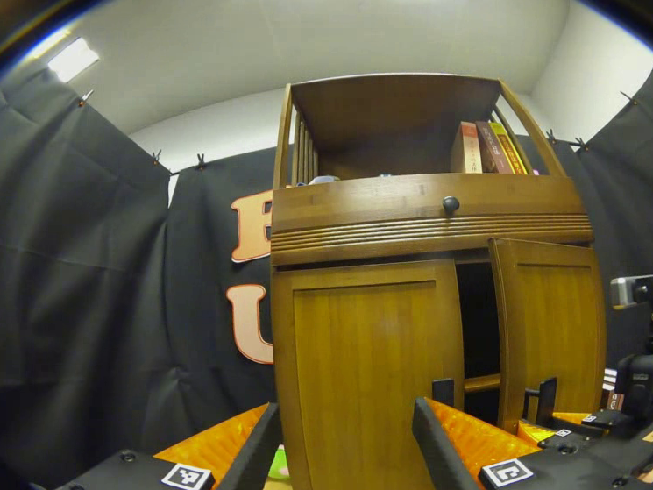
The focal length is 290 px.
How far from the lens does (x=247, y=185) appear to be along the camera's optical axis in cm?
110.7

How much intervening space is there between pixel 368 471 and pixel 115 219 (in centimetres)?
108.4

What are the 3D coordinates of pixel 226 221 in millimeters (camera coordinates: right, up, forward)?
(-392, 113, 1053)

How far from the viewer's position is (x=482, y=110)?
26.37 inches

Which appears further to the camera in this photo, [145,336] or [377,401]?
[145,336]

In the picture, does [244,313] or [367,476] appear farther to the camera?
[244,313]

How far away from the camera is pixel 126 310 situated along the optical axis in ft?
2.45

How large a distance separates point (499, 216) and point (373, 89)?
21.11 inches

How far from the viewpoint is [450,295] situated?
0.36 metres

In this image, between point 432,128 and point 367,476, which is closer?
point 367,476

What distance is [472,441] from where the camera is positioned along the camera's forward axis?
0.257 feet

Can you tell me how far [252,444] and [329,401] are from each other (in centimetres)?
30.1

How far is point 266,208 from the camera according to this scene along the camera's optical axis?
102.7 cm

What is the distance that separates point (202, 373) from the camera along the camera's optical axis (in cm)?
85.7

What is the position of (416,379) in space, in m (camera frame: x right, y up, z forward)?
(0.125, -0.211, 0.333)

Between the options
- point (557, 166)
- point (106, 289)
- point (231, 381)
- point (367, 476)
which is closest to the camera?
point (367, 476)

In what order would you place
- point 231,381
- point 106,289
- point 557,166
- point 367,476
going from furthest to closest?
point 231,381 → point 106,289 → point 557,166 → point 367,476

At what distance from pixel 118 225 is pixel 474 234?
105.5 centimetres

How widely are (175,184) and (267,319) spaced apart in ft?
2.83

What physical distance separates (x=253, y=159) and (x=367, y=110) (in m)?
0.62

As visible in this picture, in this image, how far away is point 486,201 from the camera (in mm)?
396

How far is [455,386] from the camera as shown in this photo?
314 mm

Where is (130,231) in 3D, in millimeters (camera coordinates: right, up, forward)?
(-726, 80, 857)
